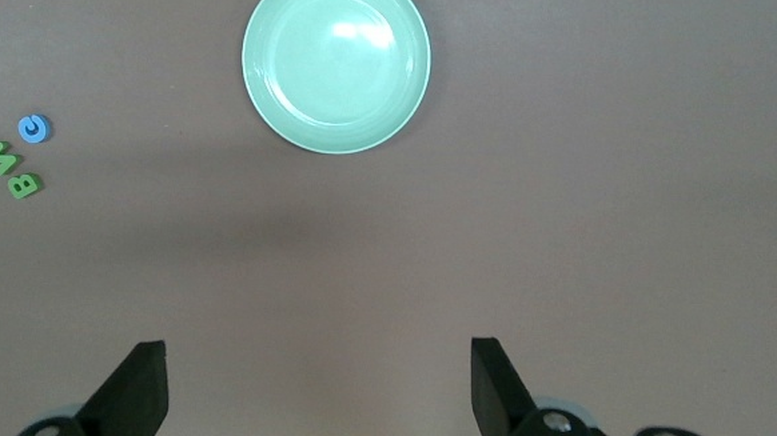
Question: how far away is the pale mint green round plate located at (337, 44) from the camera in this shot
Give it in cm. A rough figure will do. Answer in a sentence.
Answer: I'd say 56cm.

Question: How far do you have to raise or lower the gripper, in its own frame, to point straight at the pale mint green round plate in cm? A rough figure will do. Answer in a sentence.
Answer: Moving 14cm up aligns it.

